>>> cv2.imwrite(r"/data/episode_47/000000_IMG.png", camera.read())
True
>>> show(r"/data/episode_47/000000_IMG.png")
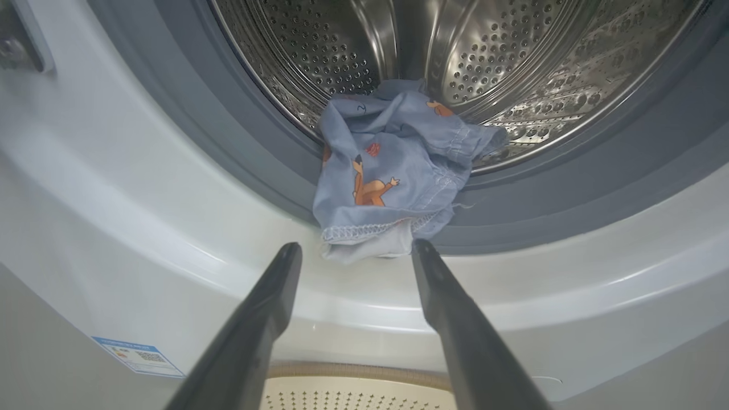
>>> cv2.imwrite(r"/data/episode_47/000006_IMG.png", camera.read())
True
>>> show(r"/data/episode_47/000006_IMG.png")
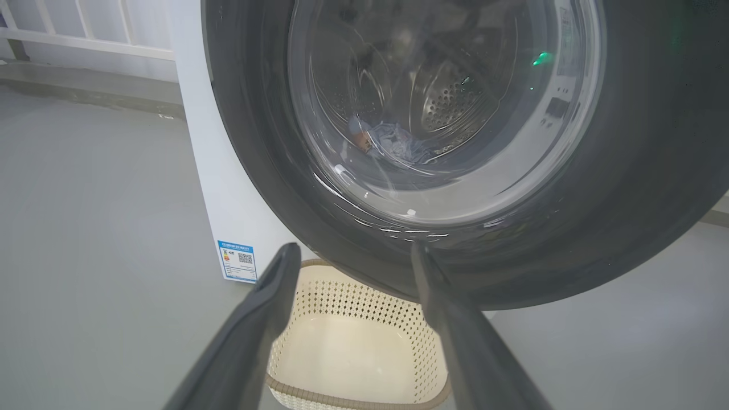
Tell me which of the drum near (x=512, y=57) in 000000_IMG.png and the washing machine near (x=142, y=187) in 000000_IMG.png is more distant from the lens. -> the drum
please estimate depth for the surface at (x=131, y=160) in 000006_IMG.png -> 74.8 cm
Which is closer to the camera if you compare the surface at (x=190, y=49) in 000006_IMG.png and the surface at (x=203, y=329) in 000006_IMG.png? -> the surface at (x=190, y=49) in 000006_IMG.png
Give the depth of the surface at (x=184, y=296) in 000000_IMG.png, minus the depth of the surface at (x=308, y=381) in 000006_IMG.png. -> -25.3 cm
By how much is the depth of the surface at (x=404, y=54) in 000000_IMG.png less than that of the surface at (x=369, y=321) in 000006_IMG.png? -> 13.8 cm
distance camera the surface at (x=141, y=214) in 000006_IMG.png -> 63.3 cm
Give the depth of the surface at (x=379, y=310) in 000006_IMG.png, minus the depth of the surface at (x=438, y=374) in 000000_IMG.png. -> 26.0 cm
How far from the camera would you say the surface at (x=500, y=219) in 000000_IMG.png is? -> 16.6 cm
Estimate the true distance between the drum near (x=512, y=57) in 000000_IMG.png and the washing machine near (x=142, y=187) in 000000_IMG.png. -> 47.1 cm
